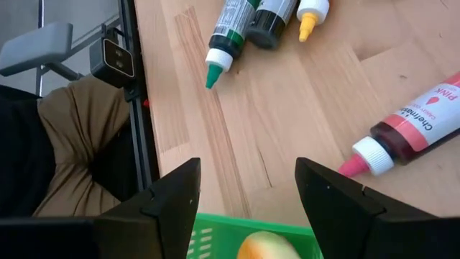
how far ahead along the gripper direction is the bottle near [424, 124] ~4.5 cm
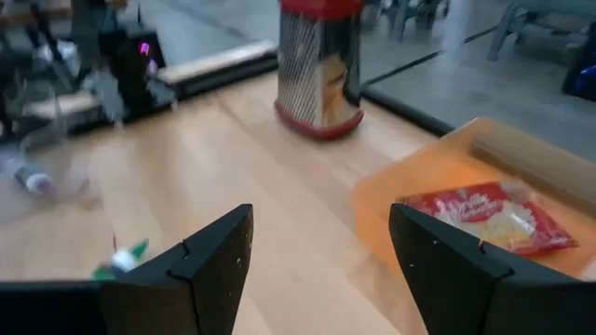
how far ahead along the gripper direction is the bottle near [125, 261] ~16.9 cm
